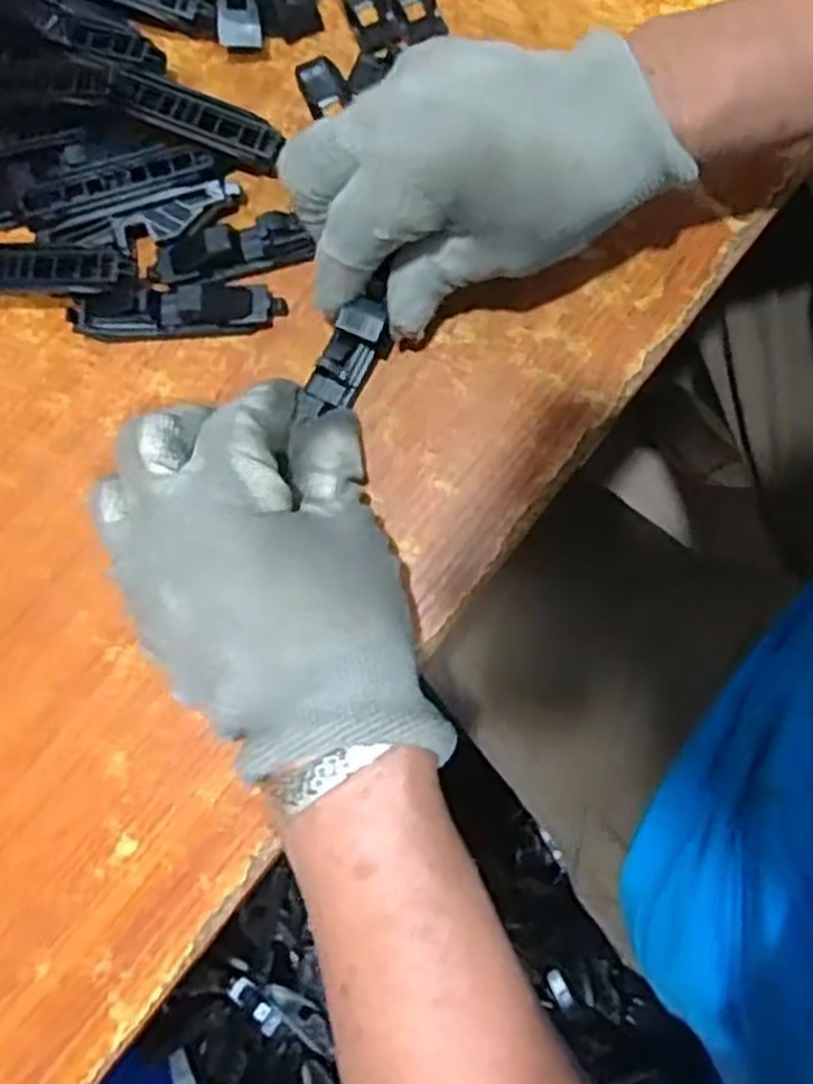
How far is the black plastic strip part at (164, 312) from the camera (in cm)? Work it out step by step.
Edge pixels: (68, 317), (285, 305)
Real size: about 8.5 cm
Size in the image = sqrt((285 - 68)^2 + (317 - 305)^2) = 217 px
Focal length: about 880 px
Depth = focal length * real size / size in the image = 880 * 8.5 / 217 = 34.5 cm
